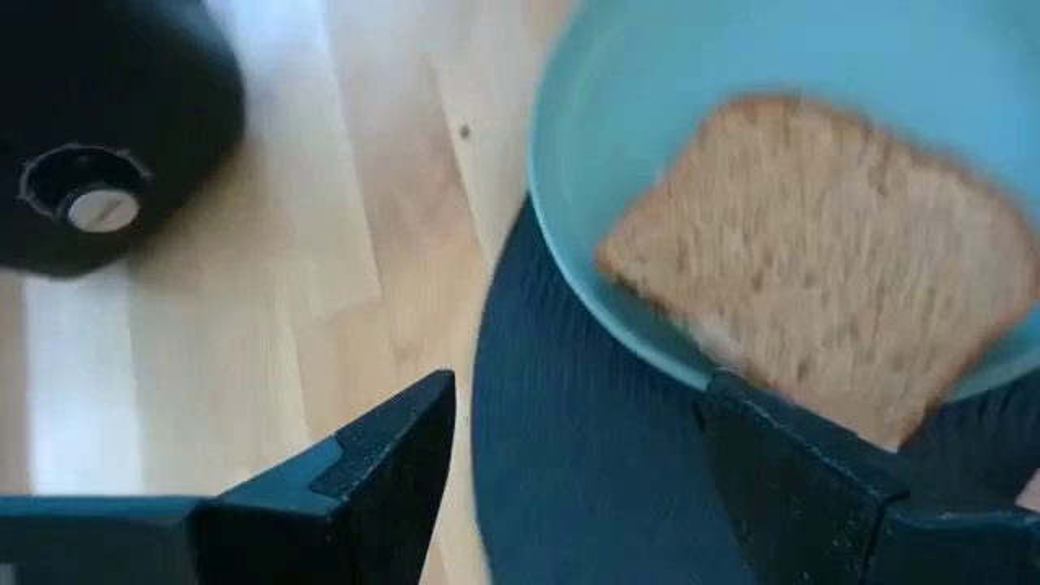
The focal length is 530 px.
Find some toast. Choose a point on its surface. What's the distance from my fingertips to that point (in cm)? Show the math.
Where the fingertips would meet: at (573, 389), depth ≈ 11.0 cm
Toast: at (829, 262), depth ≈ 15.1 cm
Ahead = object depth − fingertip depth = 15.1 − 11.0 = 4.1 cm
Right of the fingertips ≈ 7.8 cm
Down from the fingertips ≈ -2.9 cm
Distance = √(ahead² + right² + down²) = √(4.1² + 7.8² + (-2.9)²) = 9.3 cm
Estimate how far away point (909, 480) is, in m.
0.062
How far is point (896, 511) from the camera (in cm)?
5.6
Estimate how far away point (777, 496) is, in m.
0.077
